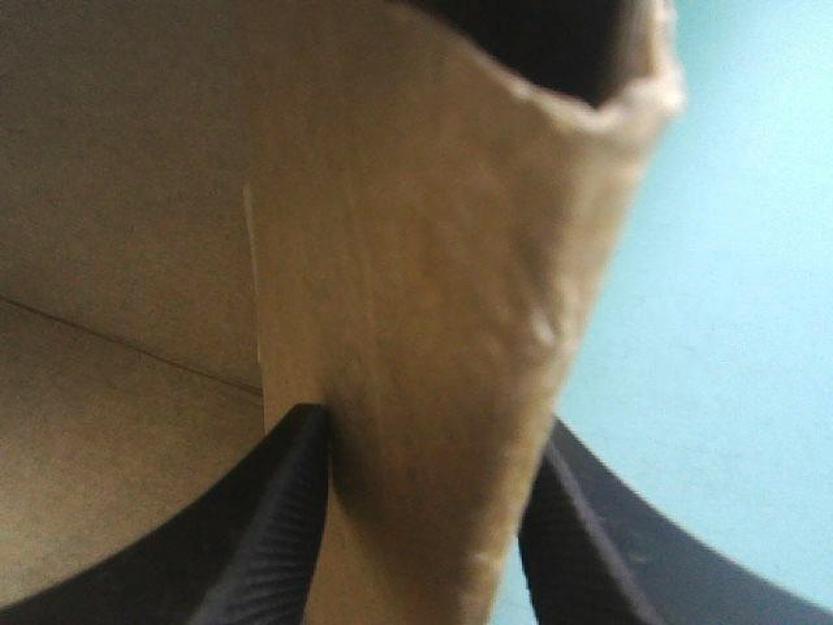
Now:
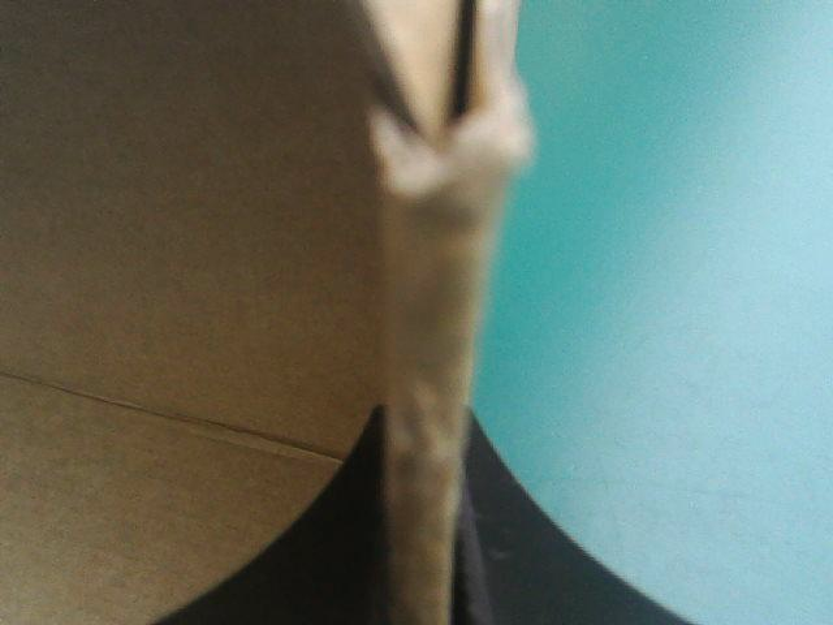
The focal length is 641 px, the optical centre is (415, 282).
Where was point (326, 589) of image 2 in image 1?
on the gripper
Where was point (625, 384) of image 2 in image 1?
[623, 345]
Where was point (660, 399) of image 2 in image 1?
[659, 361]
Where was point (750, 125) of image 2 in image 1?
[734, 121]
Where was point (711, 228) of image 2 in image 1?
[702, 207]
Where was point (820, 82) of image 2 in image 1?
[795, 91]
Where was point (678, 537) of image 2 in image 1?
[683, 495]
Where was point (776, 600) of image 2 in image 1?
[783, 561]
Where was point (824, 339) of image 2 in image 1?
[813, 315]
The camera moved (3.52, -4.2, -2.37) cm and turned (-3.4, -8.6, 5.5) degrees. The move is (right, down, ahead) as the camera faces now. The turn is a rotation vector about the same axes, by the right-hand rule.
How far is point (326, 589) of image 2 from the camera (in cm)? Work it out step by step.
Match in image 1: it moves with the camera, so can't triangulate
Estimated depth: about 6.5 cm
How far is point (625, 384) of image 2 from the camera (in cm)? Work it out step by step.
Match in image 1: (623, 345)
Lens distortion: small
Corrected for the turn = (623, 345) rotated by (3.4, 8.6, -5.5) degrees = (738, 283)
Disparity in x = 738 - 625 = 113 px
Pixels from centre = 738 - 415 = 323 px
Depth = (focal length * move right - pixels from centre * move ahead) / disparity = (641 * 3.52 - 323 * (-2.37)) / 113 = (2256.32 - (-765.51)) / 113 = 3021.83 / 113 = 26.7 cm
